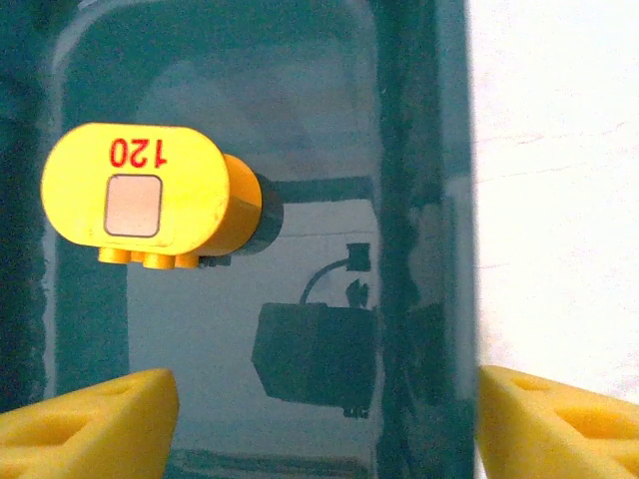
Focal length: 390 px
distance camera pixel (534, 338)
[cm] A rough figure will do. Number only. 13
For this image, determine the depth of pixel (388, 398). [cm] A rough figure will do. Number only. 13
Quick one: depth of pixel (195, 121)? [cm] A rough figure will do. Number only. 15
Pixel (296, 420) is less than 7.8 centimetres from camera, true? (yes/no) No.
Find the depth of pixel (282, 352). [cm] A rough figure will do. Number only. 14
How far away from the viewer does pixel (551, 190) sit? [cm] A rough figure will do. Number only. 13
